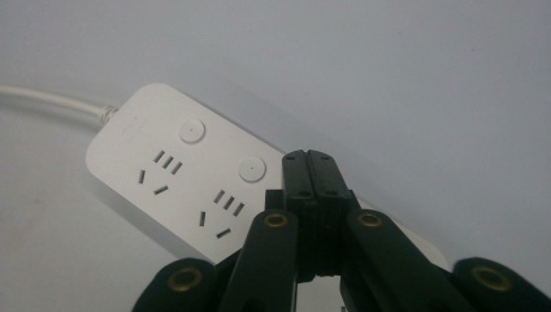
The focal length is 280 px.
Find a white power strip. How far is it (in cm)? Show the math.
Pixel: (189, 178)
Opposite edges: (151, 216), (220, 117)
Span in the image = √((220 − 151)² + (216 − 117)²) = 121 px
Real span ≈ 6.6 cm
Depth = focal length × real span / span in the image = 280 × 6.6 / 121 = 15.3 cm
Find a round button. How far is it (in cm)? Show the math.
Pixel: (252, 170)
Opposite edges: (239, 169), (265, 169)
Span in the image = 265 − 239 = 26 px
Real span ≈ 1.4 cm
Depth = focal length × real span / span in the image = 280 × 1.4 / 26 = 15.1 cm
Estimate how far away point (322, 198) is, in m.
0.077
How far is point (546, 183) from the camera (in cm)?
18.7
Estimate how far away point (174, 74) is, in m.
0.210
